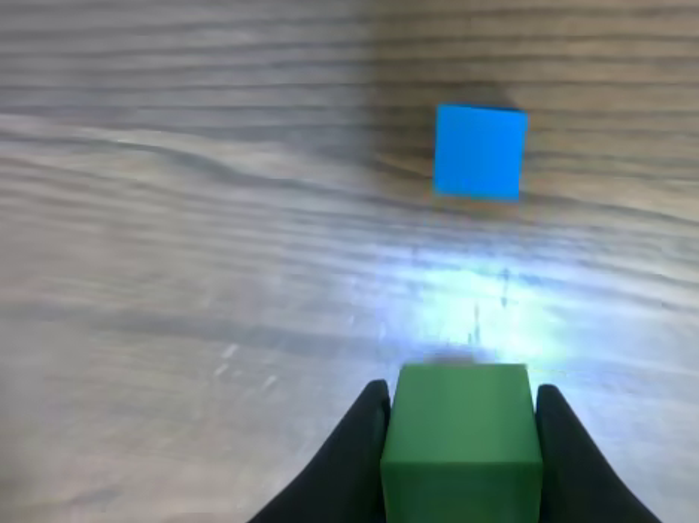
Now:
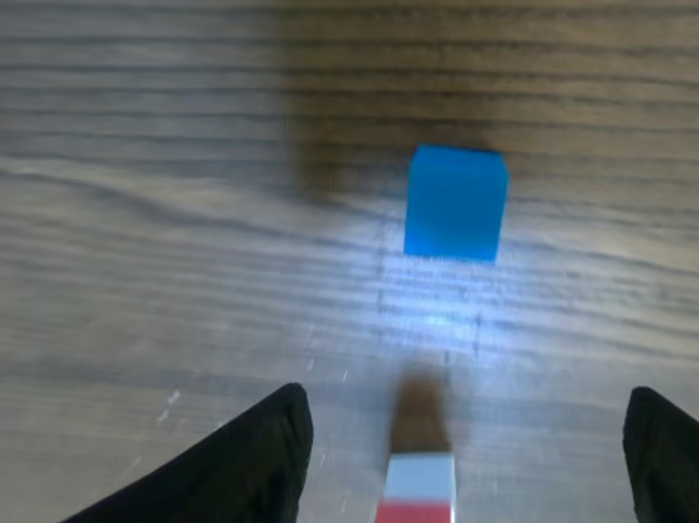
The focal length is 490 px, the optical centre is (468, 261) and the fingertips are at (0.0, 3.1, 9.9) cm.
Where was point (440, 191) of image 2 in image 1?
[466, 137]
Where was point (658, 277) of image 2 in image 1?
[678, 230]
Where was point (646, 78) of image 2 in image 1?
[654, 36]
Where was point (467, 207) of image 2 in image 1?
[490, 146]
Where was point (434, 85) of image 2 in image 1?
[462, 51]
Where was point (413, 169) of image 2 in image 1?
[440, 119]
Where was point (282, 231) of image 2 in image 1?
[331, 190]
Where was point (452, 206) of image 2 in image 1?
[477, 146]
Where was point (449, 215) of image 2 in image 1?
[474, 154]
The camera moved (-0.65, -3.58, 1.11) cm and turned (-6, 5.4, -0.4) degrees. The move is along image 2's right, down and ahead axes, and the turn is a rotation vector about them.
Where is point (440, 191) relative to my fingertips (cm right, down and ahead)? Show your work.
Match in image 1: (466, 137)
Lens distortion: small
Without the rotation = (466, 137) rotated by (6, -5.4, 0.4) degrees = (420, 80)
Parallax in y = 80 - 191 = -111 px
Pixels from centre = 80 - 261 = -181 px
Depth = (focal length × move down - pixels from centre × move ahead) / parallax = (490 × (-3.58) - (-181) × 1.11) / (-111) = (-1754.2 - (-200.91)) / (-111) = -1553.29 / (-111) = 14.0 cm
Right of the camera = (x - centre x) × depth / focal length = (440 - 468) × 14.0 / 490 = -0.8 cm
Down from the camera = (y - centre y) × depth / focal length = (191 - 261) × 14.0 / 490 = -2.0 cm
From the fingertips = (right, down, depth) - fingertips = (-0.8, -2.0, 14.0) - (0.0, 3.1, 9.9) = (-0.8, -5.1, 4.1) cm
Between the fingers? no
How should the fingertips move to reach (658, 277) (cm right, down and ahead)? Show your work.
Match in image 1: (678, 230)
Lens distortion: small
Without the rotation = (678, 230) rotated by (6, -5.4, 0.4) degrees = (628, 181)
Parallax in y = 181 - 277 = -96 px
Pixels from centre = 181 - 261 = -80 px
Depth = (focal length × move down - pixels from centre × move ahead) / parallax = (490 × (-3.58) - (-80) × 1.11) / (-96) = (-1754.2 - (-88.8)) / (-96) = -1665.4 / (-96) = 17.3 cm
Right of the camera = (x - centre x) × depth / focal length = (658 - 468) × 17.3 / 490 = 6.7 cm
Down from the camera = (y - centre y) × depth / focal length = (277 - 261) × 17.3 / 490 = 0.6 cm
From the fingertips = (right, down, depth) - fingertips = (6.7, 0.6, 17.3) - (0.0, 3.1, 9.9) = (6.7, -2.5, 7.4) cm
Between the fingers? no
